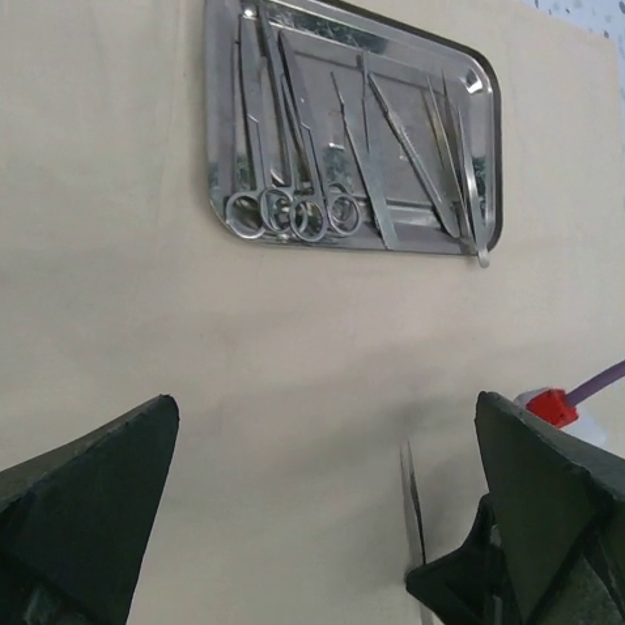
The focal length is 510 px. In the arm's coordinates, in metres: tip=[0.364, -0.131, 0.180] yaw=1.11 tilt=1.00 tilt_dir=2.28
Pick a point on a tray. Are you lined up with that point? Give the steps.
Tray: pixel (341, 43)
Going straight down, the gripper lands at: (185, 368)
Error right in the picture: about 0.099 m
Error up in the picture: about 0.218 m
Picture right, in the arm's axes = (cos(yaw), sin(yaw)) = (cos(1.11), sin(1.11)) = (0.445, 0.896)
Picture up, in the arm's axes = (-sin(yaw), cos(yaw)) = (-0.896, 0.445)
Move = error right * picture right + error up * picture up = 0.099 * (0.445, 0.896) + 0.218 * (-0.896, 0.445) = (-0.151, 0.186) m
Goal = tip + move = (0.364, -0.131) + (-0.151, 0.186) = (0.213, 0.055) m
Distance to move = sqrt((-0.151)^2 + 0.186^2) = 0.240 m
Lined up (within 0.02 m)? 0.240 >= 0.02, so no
